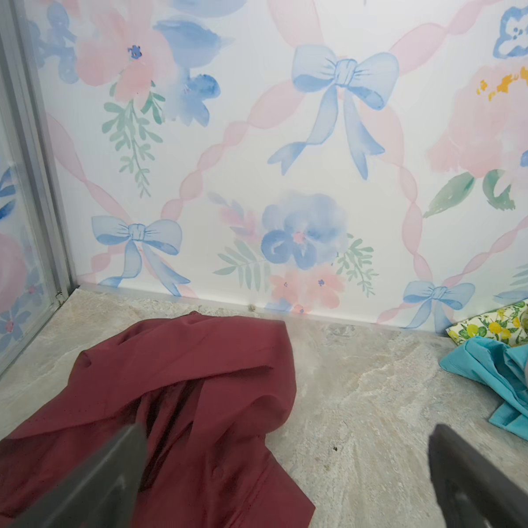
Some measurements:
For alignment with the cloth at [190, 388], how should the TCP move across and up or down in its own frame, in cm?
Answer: left: 9.1; down: 13.9
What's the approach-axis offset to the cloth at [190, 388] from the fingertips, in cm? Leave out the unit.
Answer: 15.0
